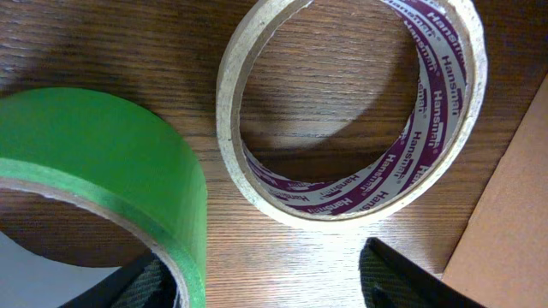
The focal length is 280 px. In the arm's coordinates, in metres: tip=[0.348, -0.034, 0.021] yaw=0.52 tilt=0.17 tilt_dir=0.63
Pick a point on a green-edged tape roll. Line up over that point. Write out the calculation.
Green-edged tape roll: pixel (94, 154)
Where the gripper would land: (260, 199)
Gap right in the image ≈ -0.042 m
Gap up in the image ≈ 0.044 m
Image right, in the arm's axes = (cos(yaw), sin(yaw)) = (cos(0.52), sin(0.52)) = (0.868, 0.497)
Image up, in the arm's axes = (-sin(yaw), cos(yaw)) = (-0.497, 0.868)
Move = gap right × image right + gap up × image up = -0.042 × (0.868, 0.497) + 0.044 × (-0.497, 0.868) = (-0.058, 0.017) m
New position = tip + move = (0.348, -0.034) + (-0.058, 0.017) = (0.290, -0.017) m
Distance to move = √((-0.058)² + 0.017²) = 0.060 m
Already lined up (within 0.02 m)? 0.060 ≥ 0.02, so no
